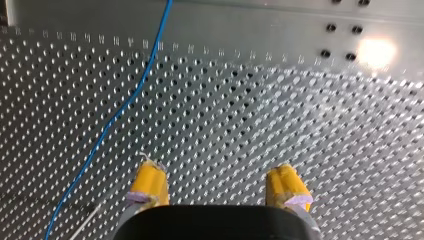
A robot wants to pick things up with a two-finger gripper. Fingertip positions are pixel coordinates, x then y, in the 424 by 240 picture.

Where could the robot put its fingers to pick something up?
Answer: [[105, 101], [132, 123]]

